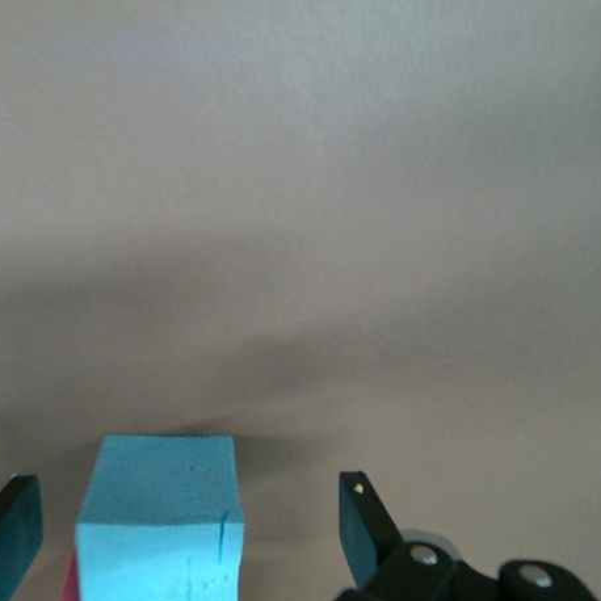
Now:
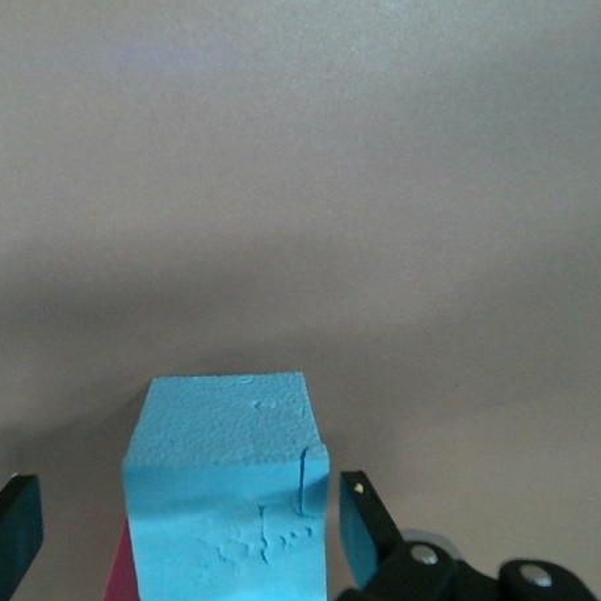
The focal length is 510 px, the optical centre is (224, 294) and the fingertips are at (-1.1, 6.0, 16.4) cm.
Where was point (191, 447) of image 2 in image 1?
[135, 506]
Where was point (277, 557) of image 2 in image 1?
[199, 597]
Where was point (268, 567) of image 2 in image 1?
out of view
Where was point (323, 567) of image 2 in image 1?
out of view
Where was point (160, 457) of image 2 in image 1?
[109, 514]
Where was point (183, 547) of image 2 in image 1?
[122, 590]
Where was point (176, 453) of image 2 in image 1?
[122, 510]
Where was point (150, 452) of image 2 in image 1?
[101, 509]
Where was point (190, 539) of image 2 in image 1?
[129, 583]
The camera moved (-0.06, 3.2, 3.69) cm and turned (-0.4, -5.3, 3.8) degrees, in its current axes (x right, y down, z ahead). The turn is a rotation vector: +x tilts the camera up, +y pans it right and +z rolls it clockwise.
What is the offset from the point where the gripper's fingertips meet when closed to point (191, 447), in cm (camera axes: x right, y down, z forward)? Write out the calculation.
In image 1: (135, 506)
Lens distortion: small
With the camera's turn undone = (135, 506) rotated by (0.4, 5.3, -3.8) degrees = (197, 503)
Disparity in y = 503 - 447 = 56 px
Pixels from centre = 503 - 294 = 209 px
Depth = (focal length · move down - pixels from centre · move ahead) / disparity = (510 · 3.2 - 209 · 3.69) / 56 = (1632 - 771.21) / 56 = 860.79 / 56 = 15.4 cm
Right of the camera = (x - centre x) · depth / focal length = (191 - 224) · 15.4 / 510 = -1.0 cm
Down from the camera = (y - centre y) · depth / focal length = (447 - 294) · 15.4 / 510 = 4.6 cm
From the fingertips = (right, down, depth) - fingertips = (-1.0, 4.6, 15.4) - (-1.1, 6.0, 16.4) = (0.1, -1.4, -1.0) cm
Between the fingers? maybe
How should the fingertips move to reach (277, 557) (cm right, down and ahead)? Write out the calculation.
In image 1: (199, 597)
Lens distortion: small
With the camera's turn undone = (199, 597) rotated by (0.4, 5.3, -3.8) degrees = (266, 592)
Disparity in y = 592 - 557 = 35 px
Pixels from centre = 592 - 294 = 298 px
Depth = (focal length · move down - pixels from centre · move ahead) / disparity = (510 · 3.2 - 298 · 3.69) / 35 = (1632 - 1099.62) / 35 = 532.38 / 35 = 15.2 cm
Right of the camera = (x - centre x) · depth / focal length = (277 - 224) · 15.2 / 510 = 1.6 cm
Down from the camera = (y - centre y) · depth / focal length = (557 - 294) · 15.2 / 510 = 7.8 cm
From the fingertips = (right, down, depth) - fingertips = (1.6, 7.8, 15.2) - (-1.1, 6.0, 16.4) = (2.7, 1.8, -1.2) cm
Between the fingers? maybe
